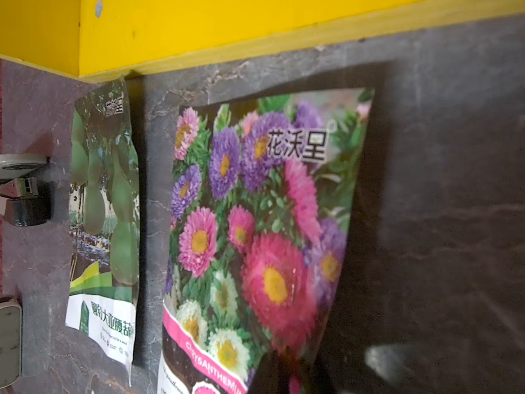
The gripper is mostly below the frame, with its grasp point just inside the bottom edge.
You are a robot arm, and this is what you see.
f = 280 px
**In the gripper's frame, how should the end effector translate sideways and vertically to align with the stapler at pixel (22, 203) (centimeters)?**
25.0 to the left / 2.2 down

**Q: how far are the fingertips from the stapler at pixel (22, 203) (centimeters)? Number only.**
30.3

